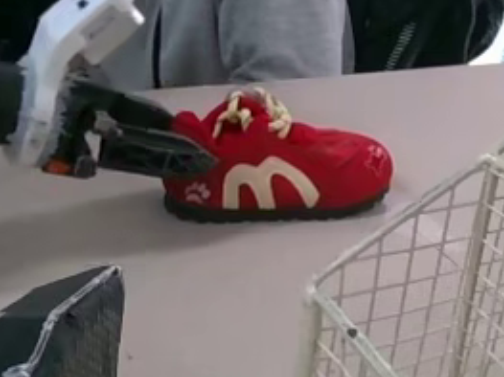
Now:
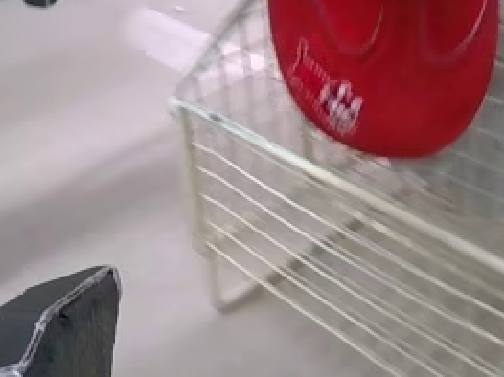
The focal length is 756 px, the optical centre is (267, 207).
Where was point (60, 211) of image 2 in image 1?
[164, 343]
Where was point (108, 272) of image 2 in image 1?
on the gripper
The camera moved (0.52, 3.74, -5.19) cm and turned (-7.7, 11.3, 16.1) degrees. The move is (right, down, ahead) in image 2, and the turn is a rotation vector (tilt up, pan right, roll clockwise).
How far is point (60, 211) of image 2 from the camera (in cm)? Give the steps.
Same point in image 1: (164, 343)
Lens distortion: small
With the camera's turn undone = (164, 343) rotated by (7.7, -11.3, -16.1) degrees = (40, 289)
Parallax in y = 289 - 211 = 78 px
Pixels from centre = 289 - 207 = 82 px
Depth = (focal length * move down - pixels from centre * move ahead) / parallax = (756 * 3.74 - 82 * (-5.19)) / 78 = (2827.44 - (-425.58)) / 78 = 3253.02 / 78 = 41.7 cm
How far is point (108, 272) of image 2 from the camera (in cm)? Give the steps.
Same point in image 1: it moves with the camera, so can't triangulate
Depth by eye ≈ 9.9 cm
